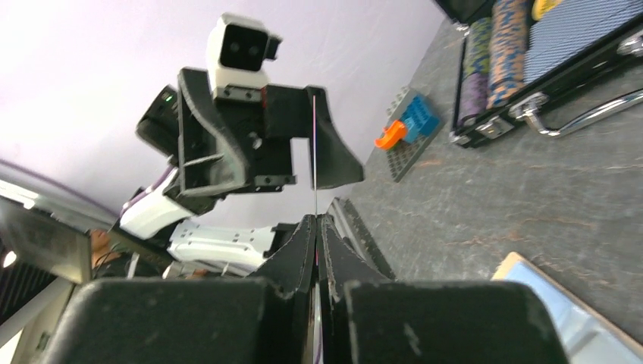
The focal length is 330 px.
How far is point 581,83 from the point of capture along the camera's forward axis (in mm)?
284

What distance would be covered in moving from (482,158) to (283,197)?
1.767ft

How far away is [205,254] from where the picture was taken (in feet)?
1.84

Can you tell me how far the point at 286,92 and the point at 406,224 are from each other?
11.07 inches

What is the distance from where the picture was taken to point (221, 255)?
0.55m

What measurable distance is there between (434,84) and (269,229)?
397 mm

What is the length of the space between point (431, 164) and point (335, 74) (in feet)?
1.23

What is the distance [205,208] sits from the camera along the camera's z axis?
1.364 feet

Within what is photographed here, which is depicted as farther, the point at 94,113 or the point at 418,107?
the point at 94,113

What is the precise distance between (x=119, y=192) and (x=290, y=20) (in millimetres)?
566

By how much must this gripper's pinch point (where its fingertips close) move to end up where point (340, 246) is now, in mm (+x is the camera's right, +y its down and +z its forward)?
(8, 3, -47)

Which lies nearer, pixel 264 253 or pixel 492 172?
pixel 492 172

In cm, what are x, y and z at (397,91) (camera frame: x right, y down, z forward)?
(18.7, -22.1, 78.8)

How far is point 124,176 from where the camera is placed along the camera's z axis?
0.77 m

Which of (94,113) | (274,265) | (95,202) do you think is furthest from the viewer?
(95,202)

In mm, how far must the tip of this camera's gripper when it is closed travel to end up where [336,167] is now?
129

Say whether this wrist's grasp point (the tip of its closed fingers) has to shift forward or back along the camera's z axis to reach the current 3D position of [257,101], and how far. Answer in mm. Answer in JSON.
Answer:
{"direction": "forward", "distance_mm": 154}

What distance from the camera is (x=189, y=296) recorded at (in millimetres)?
33

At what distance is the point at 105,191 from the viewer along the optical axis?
2.543 feet

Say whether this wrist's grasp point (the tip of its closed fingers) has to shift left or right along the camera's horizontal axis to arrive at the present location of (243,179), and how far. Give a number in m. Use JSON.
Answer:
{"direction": "left", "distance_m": 0.045}

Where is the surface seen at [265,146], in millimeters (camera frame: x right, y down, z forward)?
(-52, -34, 309)

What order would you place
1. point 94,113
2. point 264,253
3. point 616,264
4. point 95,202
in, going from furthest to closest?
point 95,202 > point 94,113 > point 264,253 > point 616,264

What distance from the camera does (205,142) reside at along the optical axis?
0.832ft

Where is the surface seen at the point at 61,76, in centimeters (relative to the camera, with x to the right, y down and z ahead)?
(-54.8, -22.5, 68.7)

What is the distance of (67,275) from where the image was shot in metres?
0.88

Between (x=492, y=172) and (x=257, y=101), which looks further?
(x=492, y=172)

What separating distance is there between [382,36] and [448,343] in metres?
0.81
